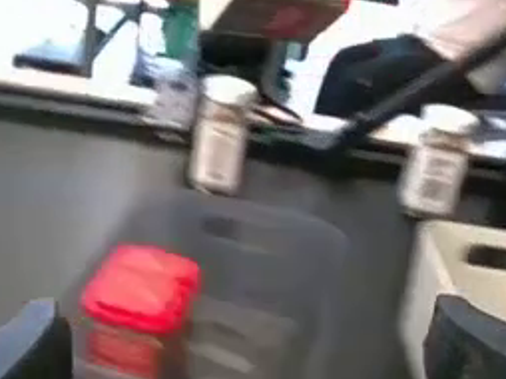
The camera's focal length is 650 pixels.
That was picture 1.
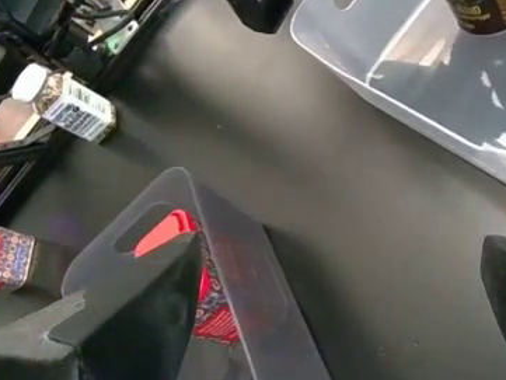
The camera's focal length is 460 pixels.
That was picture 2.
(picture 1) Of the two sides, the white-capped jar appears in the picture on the right.
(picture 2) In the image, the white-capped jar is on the left.
